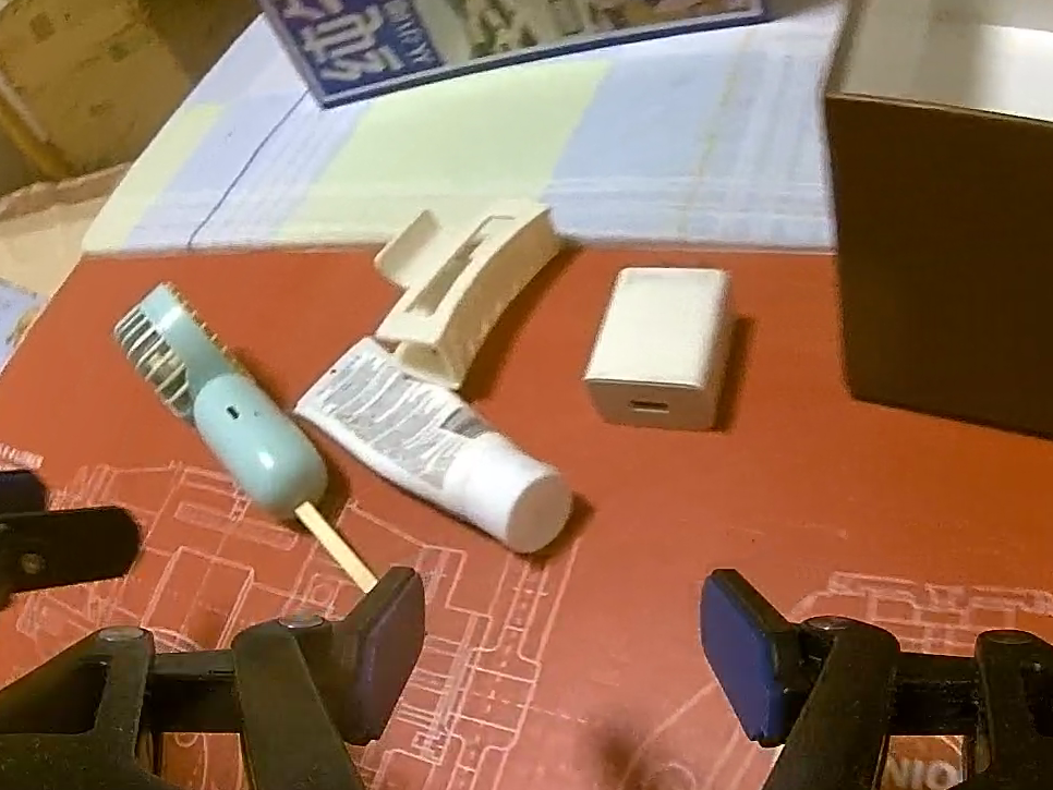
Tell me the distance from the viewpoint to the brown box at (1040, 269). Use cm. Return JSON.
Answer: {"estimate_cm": 17.5}
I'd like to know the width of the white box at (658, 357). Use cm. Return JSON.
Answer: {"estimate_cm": 4.4}
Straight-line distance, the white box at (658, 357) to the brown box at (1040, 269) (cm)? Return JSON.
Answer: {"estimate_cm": 12.5}
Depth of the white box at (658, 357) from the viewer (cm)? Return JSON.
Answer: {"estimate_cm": 26.3}
